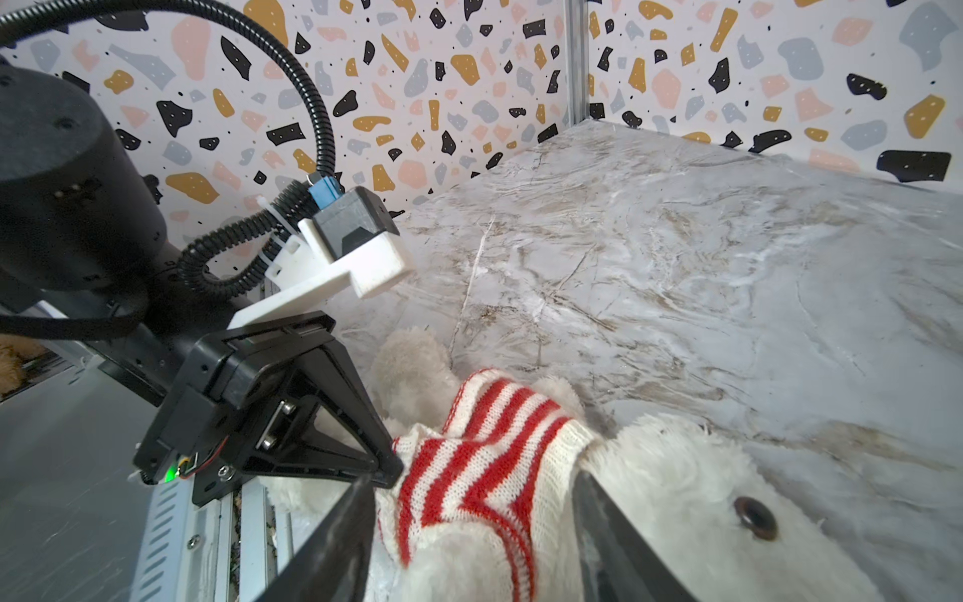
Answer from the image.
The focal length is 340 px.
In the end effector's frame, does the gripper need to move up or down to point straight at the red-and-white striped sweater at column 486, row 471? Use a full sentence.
In the gripper frame, the vertical direction toward the red-and-white striped sweater at column 486, row 471 is down.
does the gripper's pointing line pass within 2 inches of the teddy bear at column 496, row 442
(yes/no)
no
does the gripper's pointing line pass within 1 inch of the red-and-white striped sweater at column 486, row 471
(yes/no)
no
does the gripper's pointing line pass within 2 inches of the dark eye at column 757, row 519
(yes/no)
no
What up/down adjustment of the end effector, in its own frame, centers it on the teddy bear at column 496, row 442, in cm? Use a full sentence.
The up/down offset of the teddy bear at column 496, row 442 from the tool axis, in the tool frame, is 7.0 centimetres down.
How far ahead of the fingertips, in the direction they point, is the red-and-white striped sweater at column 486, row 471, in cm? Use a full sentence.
Depth-wise, along the approach, the red-and-white striped sweater at column 486, row 471 lies in front of the fingers by 5.9 centimetres.
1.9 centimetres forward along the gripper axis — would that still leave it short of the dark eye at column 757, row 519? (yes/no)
yes
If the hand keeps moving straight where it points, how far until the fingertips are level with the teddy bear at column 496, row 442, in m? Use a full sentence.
Counting only the direction the gripper points, the teddy bear at column 496, row 442 is ahead of the jaw tips by 0.076 metres.
